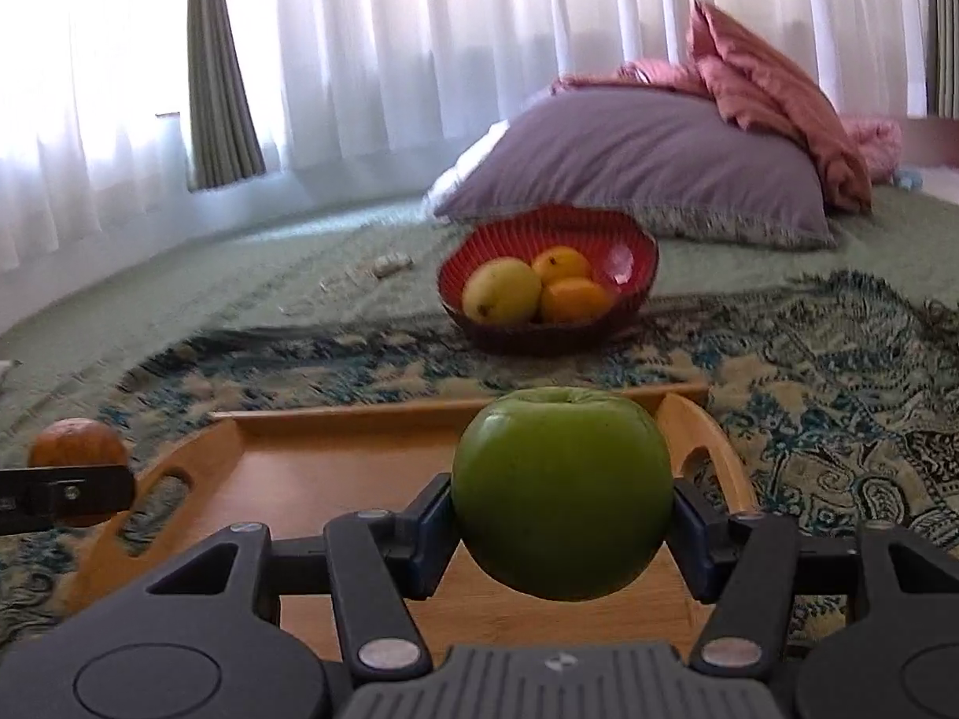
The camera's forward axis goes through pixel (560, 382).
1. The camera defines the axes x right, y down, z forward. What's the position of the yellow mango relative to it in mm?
-54, -48, 527
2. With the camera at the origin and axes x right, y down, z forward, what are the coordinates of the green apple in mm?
0, 28, 111
